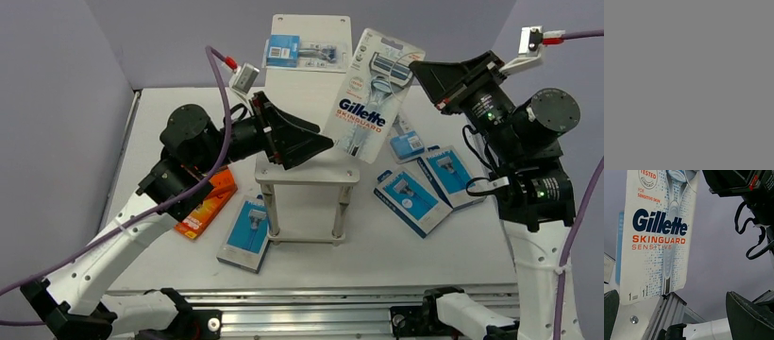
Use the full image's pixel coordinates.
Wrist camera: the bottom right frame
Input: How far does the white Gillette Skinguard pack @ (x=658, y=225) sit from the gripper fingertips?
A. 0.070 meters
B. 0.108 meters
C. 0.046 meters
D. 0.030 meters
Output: A
